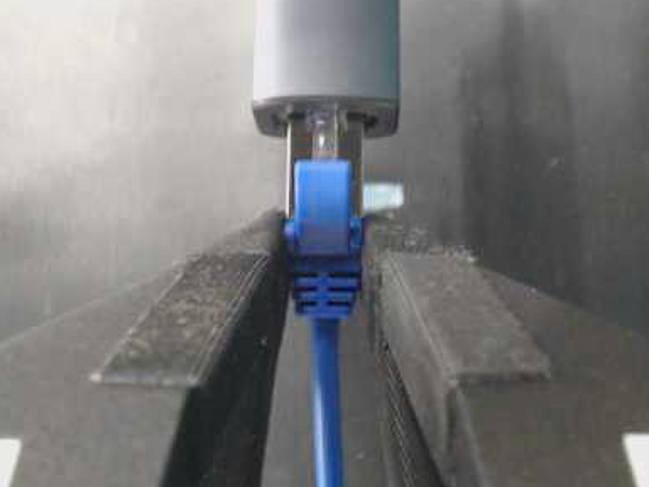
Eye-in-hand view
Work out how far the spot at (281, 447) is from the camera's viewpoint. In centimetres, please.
25.5 cm
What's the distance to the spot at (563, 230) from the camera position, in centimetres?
26.0 cm
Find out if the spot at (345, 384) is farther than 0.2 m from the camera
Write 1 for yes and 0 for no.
1
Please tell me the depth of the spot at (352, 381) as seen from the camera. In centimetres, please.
25.7 cm
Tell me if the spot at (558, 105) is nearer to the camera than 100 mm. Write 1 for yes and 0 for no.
0
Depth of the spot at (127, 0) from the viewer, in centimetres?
28.6 cm
